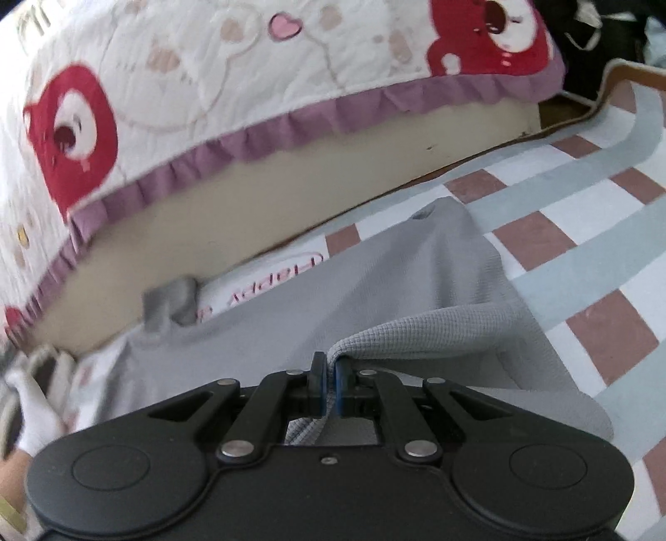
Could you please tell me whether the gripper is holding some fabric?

Yes, the gripper's jaws are pinching a piece of grey fabric.

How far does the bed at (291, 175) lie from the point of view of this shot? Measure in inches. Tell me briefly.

About 15.6 inches.

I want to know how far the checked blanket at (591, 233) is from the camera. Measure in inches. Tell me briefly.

It's roughly 8.9 inches from the lens.

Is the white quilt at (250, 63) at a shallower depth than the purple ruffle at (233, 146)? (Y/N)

Y

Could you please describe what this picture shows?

A black gripper is pinching a grey garment or cloth laid on a checked mat, beside a raised surface covered with a white quilt that has red animal designs and a purple ruffle, while a gloved hand is partly visible at the left.

